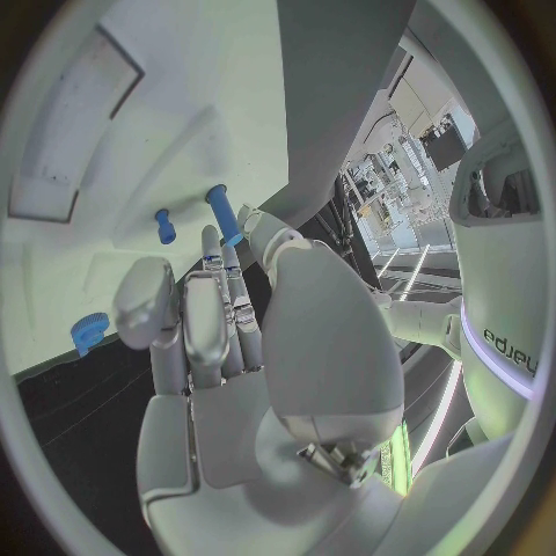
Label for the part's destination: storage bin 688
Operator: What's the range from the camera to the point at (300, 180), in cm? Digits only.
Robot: 24.6
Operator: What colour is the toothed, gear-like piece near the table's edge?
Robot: The gear-like piece is blue.
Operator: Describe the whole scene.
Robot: A pale robotic hand reaches up beside a light-coloured surface holding a few small plastic parts. To the right is part of a robot's body with a glowing band and dark lettering, and behind it is a bright room full of equipment with strips of light along the floor.
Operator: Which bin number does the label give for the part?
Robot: Bin 688
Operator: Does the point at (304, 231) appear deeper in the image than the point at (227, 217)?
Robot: Yes.
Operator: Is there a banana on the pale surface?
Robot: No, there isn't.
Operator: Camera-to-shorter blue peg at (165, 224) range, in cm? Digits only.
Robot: 10.0
